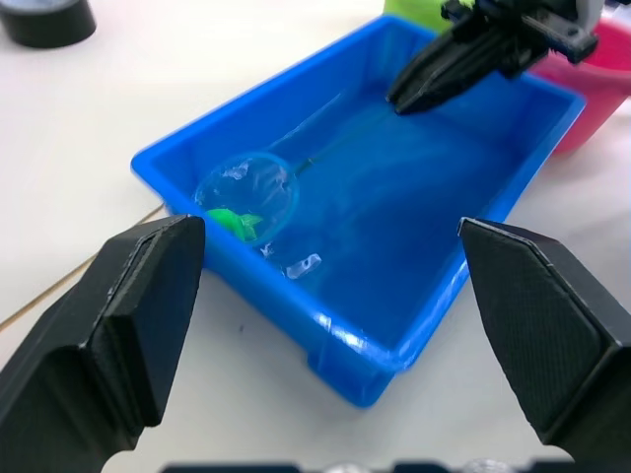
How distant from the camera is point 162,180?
0.22 m

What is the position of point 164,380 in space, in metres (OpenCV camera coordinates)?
(-0.028, 0.026, 0.071)

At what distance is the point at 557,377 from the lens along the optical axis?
65 millimetres

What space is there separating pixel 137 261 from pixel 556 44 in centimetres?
23.0

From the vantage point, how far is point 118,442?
0.07 meters

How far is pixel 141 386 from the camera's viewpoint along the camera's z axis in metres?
0.06

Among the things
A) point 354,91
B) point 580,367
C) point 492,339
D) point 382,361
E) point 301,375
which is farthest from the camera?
point 354,91

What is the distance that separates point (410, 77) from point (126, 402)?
226 mm

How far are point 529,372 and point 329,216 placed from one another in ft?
0.75

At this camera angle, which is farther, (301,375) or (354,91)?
(354,91)

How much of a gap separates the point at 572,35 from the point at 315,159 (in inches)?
7.38

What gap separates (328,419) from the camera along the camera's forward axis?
0.22 metres

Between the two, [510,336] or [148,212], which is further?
[148,212]

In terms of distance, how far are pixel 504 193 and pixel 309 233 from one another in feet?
0.43

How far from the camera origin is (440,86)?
21.6 cm

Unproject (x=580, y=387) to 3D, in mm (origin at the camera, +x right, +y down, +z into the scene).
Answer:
(42, 24, 60)

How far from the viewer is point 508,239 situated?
8.0 cm

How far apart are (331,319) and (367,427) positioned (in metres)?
0.08

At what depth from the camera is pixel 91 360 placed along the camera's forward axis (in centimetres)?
5.5

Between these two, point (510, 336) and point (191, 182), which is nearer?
point (510, 336)

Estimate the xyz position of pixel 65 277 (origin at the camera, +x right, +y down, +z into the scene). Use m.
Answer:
(-0.166, 0.028, 0.256)

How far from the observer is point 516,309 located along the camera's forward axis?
0.08m

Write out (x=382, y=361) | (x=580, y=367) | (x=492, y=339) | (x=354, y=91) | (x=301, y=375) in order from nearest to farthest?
(x=580, y=367)
(x=492, y=339)
(x=382, y=361)
(x=301, y=375)
(x=354, y=91)
